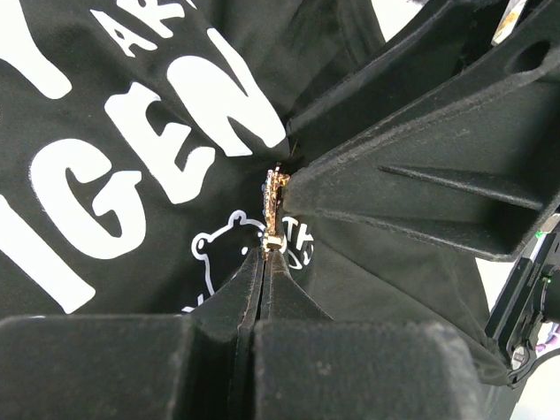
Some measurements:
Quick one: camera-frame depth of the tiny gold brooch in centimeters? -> approx. 13.2 centimetres
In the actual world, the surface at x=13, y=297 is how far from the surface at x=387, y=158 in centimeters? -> approx. 12.9 centimetres
